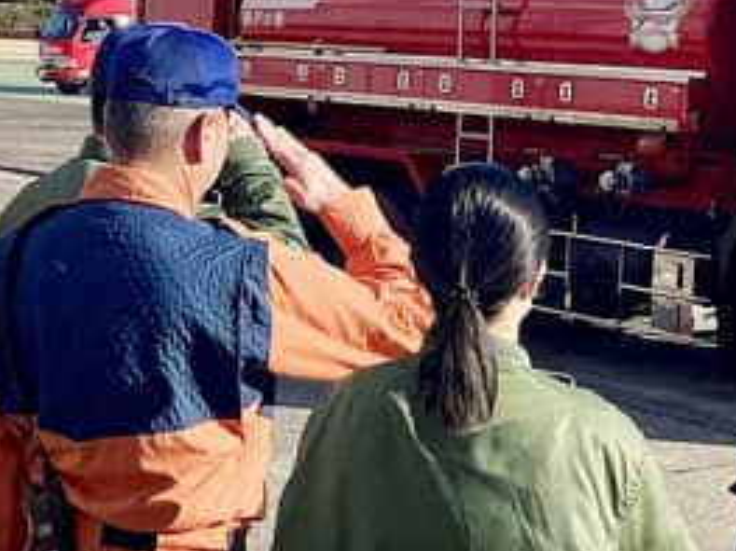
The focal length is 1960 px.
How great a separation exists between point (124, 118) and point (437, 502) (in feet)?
2.99

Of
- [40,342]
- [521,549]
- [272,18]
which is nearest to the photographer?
[521,549]

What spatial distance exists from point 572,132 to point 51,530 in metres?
9.06

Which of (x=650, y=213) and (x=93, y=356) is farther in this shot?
(x=650, y=213)

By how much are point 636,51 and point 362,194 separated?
8.26 m

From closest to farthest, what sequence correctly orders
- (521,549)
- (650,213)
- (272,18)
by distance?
(521,549) < (650,213) < (272,18)

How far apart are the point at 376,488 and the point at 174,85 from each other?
0.83m

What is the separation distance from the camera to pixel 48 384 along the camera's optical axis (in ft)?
10.3

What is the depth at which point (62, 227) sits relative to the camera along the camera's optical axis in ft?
10.4

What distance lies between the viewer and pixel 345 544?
2763mm

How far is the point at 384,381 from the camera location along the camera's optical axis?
2.79m

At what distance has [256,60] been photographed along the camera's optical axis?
1428 centimetres

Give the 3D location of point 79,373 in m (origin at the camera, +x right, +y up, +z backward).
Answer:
(-0.45, -0.15, -3.09)

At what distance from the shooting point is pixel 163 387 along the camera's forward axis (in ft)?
10.1

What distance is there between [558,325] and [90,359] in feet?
34.6

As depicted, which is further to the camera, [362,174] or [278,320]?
[362,174]

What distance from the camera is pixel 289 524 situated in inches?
113

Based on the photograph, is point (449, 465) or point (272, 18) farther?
point (272, 18)

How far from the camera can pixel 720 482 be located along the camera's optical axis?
8.68m

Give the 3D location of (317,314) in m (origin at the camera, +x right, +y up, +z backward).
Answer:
(-0.08, -0.06, -3.13)

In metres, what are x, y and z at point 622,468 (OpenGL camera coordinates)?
(0.35, -0.27, -2.73)

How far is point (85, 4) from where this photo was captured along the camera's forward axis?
42943 millimetres

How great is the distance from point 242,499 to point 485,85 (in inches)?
365
